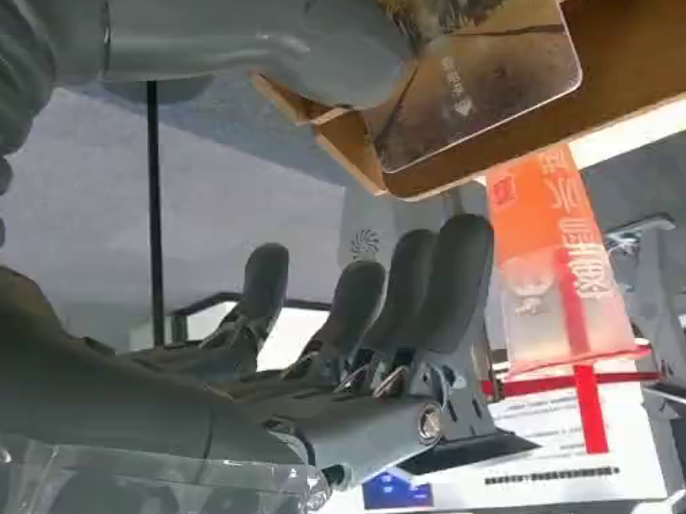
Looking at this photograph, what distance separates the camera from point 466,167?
0.544ft

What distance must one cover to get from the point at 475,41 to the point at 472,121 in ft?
0.061

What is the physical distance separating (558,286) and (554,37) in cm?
24.9

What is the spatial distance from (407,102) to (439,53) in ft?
0.046

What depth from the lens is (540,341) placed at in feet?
1.160

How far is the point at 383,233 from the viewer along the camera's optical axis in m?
1.349

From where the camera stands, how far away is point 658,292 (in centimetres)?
312.2

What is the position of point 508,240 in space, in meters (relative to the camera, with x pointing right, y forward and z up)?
(0.110, 0.382, 0.011)

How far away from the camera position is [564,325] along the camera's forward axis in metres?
0.346

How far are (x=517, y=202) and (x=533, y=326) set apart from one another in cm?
8.3

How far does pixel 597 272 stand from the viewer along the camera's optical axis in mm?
351

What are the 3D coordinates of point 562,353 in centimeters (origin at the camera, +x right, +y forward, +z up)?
(13.3, 34.2, -5.9)

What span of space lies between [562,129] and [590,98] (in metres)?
0.010

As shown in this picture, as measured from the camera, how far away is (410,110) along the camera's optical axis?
150mm

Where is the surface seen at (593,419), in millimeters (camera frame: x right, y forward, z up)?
(152, 338, -99)

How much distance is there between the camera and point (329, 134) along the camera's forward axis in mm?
176

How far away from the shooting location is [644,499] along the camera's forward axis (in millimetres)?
5078
